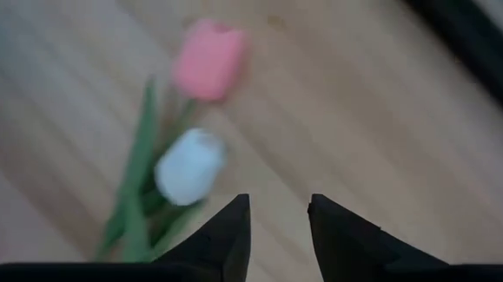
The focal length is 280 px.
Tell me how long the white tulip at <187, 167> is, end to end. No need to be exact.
I'd put the white tulip at <187, 167> at 2 inches.
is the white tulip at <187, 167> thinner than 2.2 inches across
Yes
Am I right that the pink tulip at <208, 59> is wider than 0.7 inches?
Yes
